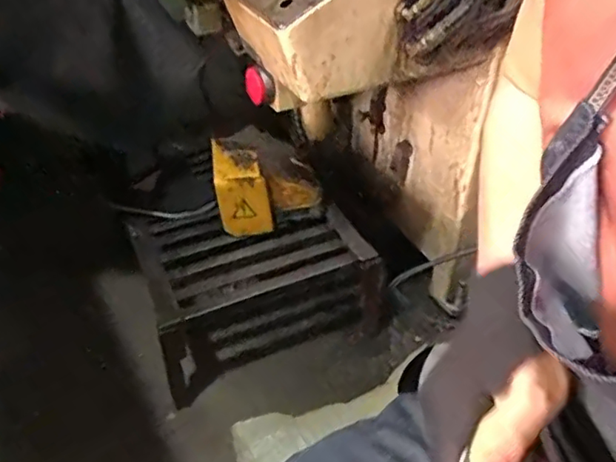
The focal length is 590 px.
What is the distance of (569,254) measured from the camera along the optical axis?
299mm

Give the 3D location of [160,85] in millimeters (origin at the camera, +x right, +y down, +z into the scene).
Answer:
(-352, -346, 1401)

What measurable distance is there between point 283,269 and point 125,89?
54.0cm

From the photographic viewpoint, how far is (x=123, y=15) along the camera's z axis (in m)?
1.20

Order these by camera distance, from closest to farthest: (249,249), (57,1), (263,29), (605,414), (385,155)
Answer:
(605,414) → (263,29) → (57,1) → (249,249) → (385,155)

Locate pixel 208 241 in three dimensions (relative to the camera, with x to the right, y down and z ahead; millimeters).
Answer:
(-215, 23, 1270)

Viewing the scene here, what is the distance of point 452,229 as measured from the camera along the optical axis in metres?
1.29

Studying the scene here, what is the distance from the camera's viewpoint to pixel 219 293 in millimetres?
1155

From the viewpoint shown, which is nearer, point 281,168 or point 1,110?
point 1,110

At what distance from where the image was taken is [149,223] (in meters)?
1.31

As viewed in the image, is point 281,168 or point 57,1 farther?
point 281,168

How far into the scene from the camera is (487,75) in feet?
3.48

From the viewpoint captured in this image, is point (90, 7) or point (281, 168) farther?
point (281, 168)

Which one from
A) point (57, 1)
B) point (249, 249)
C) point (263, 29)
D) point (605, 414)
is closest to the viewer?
point (605, 414)

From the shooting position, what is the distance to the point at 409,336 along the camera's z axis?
1362mm

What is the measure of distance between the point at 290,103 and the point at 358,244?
351mm

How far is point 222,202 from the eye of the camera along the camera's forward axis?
46.20 inches

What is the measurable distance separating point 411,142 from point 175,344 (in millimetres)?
671

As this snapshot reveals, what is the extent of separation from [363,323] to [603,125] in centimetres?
115.2

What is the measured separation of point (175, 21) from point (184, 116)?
24.7 cm

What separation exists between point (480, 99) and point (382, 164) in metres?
0.39

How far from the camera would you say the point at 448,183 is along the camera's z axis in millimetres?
1230

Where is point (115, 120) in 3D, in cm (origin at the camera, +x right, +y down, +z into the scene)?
(-43.3, -24.9, 132.7)
